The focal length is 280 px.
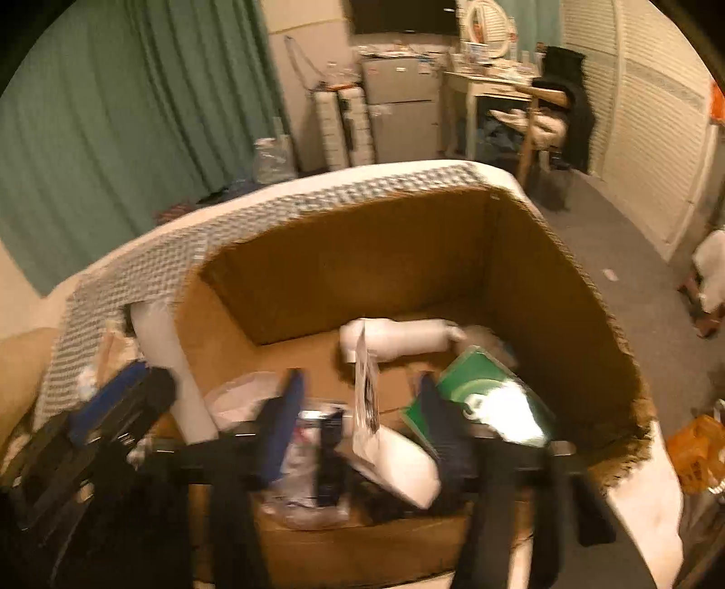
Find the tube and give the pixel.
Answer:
(171, 358)

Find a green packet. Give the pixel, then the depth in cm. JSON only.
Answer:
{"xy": [485, 393], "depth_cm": 16.3}

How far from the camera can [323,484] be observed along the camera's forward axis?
18.8cm

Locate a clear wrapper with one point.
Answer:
(309, 461)

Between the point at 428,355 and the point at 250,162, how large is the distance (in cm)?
216.7

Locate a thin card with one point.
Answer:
(365, 390)

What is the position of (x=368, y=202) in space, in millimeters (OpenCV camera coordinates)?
(5, -76, 200)

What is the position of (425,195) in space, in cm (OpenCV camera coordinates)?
(4.9, -8.3, 20.0)

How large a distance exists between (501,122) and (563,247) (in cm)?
145.0

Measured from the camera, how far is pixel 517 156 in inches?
46.16

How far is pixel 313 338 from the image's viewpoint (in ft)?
0.99

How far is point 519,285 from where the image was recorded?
0.690 ft

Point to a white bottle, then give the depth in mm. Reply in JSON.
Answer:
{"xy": [398, 340], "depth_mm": 254}

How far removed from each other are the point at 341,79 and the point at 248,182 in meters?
0.84

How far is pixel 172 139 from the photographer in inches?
57.97

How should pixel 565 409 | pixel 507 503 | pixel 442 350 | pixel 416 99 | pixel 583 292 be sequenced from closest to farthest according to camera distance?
pixel 507 503
pixel 583 292
pixel 565 409
pixel 442 350
pixel 416 99

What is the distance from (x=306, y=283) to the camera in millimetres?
246

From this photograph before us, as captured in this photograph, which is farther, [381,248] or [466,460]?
[381,248]

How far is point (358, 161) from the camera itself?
5.183 feet

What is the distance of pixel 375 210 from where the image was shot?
0.20 meters

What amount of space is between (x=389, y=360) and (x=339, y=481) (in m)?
0.12

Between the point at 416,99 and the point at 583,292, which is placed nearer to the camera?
the point at 583,292
